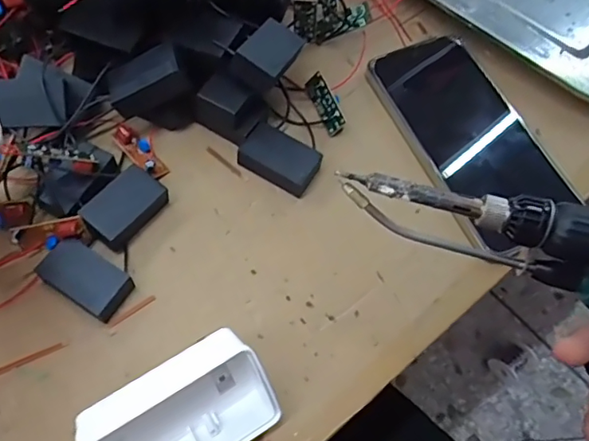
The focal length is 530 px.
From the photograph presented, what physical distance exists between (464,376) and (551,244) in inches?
38.00

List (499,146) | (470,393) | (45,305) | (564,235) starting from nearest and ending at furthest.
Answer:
1. (564,235)
2. (45,305)
3. (499,146)
4. (470,393)

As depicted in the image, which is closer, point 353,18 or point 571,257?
point 571,257

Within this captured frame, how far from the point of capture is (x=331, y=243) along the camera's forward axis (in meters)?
0.335

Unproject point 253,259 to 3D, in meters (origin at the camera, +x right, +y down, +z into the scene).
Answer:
(-0.025, 0.024, 0.323)

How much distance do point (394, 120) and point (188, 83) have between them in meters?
0.143

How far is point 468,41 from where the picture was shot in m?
0.393

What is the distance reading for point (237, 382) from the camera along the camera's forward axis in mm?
280

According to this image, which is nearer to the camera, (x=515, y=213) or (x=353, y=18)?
(x=515, y=213)

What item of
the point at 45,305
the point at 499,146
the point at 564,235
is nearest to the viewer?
the point at 564,235

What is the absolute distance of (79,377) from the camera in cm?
28.4

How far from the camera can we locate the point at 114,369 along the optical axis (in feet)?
0.951

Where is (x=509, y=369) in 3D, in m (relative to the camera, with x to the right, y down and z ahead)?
(0.416, 0.290, 1.053)

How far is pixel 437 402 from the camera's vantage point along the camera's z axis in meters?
1.074

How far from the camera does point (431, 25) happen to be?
1.345 ft

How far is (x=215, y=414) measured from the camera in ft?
0.909

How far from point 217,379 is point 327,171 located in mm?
152

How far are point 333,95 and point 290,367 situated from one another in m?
0.182

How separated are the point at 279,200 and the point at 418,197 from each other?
141 mm

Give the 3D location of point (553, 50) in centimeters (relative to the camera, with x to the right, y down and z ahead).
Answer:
(19.8, -13.0, 41.8)

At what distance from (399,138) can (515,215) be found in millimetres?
170

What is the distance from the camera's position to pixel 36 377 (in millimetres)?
281

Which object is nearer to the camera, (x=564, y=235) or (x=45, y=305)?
(x=564, y=235)
